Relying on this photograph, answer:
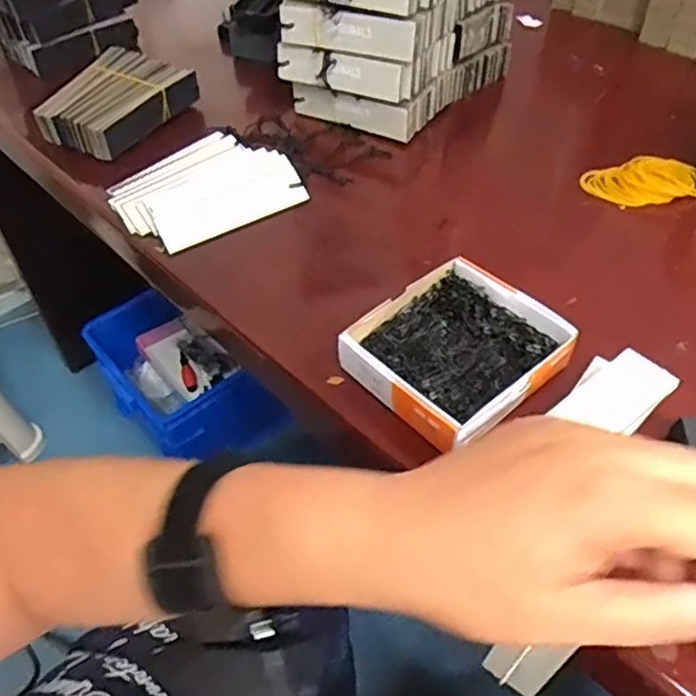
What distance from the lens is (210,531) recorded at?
254mm

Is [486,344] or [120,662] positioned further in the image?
[120,662]

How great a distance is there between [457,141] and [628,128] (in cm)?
17.8

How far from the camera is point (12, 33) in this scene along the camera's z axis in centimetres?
70.1

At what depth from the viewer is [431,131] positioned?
2.079 feet

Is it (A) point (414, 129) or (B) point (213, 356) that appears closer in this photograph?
(A) point (414, 129)

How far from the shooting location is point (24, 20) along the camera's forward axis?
0.641 m

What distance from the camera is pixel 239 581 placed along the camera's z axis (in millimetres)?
254

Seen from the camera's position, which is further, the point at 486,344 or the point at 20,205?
the point at 20,205

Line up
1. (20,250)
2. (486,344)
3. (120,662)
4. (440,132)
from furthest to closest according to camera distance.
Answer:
(20,250), (440,132), (120,662), (486,344)

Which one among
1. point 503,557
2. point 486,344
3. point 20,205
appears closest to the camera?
point 503,557

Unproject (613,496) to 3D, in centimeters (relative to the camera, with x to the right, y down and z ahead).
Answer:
(8.0, 4.5, 20.4)

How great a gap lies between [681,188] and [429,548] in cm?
44.5

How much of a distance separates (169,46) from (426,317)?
86.0cm

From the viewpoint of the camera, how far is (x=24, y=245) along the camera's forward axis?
118.5 centimetres

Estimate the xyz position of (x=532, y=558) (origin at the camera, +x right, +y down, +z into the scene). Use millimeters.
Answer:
(56, 64, 205)

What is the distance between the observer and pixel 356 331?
412mm

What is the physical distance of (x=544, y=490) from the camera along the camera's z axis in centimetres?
20.9

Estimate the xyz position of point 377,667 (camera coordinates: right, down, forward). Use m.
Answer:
(0.040, 0.445, 0.932)

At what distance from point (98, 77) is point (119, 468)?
0.471 meters

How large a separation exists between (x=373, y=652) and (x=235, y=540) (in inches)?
30.63

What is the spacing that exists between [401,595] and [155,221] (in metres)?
0.375

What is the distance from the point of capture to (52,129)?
600 millimetres
